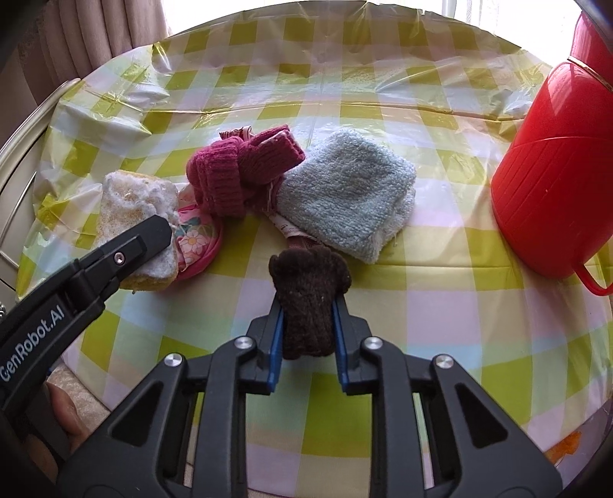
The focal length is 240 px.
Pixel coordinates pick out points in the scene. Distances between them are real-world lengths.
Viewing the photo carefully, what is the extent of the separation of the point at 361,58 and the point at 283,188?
1.132 feet

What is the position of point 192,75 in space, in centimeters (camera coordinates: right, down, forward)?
(-22.7, -31.6, 33.3)

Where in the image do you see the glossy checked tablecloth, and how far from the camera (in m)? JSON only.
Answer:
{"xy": [383, 95], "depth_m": 0.294}

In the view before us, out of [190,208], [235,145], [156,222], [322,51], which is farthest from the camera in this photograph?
[322,51]

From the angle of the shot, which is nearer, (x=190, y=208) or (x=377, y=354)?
(x=377, y=354)

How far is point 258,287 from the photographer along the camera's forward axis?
0.507 feet

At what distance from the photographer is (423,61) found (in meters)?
0.291

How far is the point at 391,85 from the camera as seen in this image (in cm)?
30.0

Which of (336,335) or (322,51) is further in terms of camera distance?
(322,51)

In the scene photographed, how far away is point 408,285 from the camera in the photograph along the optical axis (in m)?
0.145

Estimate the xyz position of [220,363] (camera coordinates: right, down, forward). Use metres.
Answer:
(-0.029, 0.041, 0.066)

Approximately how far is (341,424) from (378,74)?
447 millimetres

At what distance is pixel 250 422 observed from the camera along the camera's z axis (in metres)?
0.105

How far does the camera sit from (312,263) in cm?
10.6

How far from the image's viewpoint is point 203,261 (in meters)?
0.154

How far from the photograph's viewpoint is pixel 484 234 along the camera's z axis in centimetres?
15.9

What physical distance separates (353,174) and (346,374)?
4.31 inches

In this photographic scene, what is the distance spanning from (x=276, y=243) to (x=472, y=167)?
8.66 inches
